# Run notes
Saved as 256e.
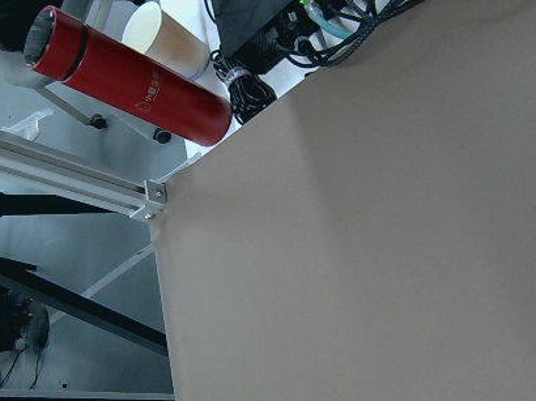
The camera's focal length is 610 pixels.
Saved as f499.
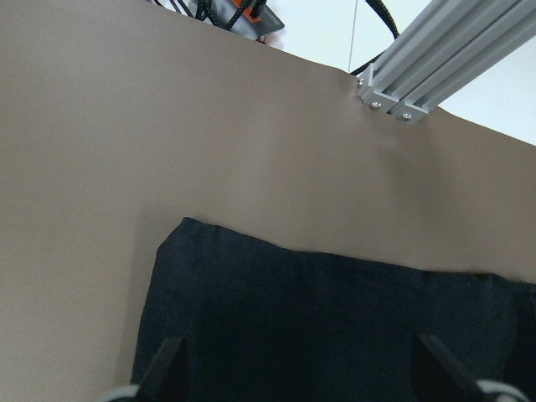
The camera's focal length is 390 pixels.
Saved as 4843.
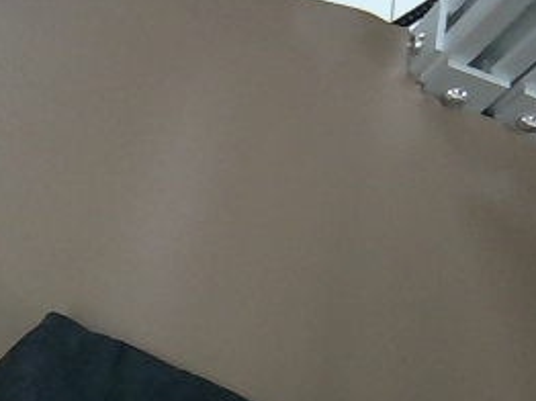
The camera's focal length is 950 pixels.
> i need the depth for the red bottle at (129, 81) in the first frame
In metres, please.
0.633 m
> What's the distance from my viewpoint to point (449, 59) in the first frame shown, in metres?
0.463 m
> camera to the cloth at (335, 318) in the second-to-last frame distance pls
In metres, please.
0.296 m
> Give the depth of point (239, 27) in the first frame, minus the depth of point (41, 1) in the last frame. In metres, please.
0.258 m
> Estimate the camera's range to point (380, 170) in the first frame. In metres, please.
0.481 m
